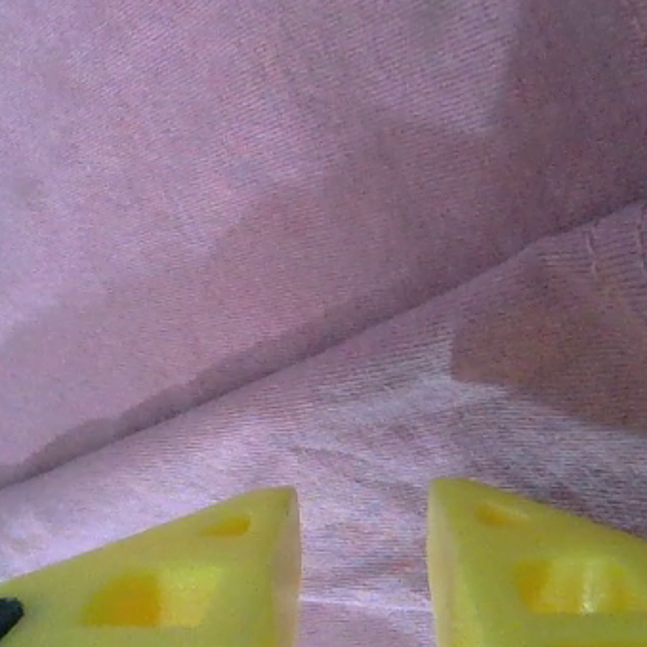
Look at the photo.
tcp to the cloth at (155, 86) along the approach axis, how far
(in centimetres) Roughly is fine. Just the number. 5
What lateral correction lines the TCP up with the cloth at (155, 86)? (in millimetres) 32 left
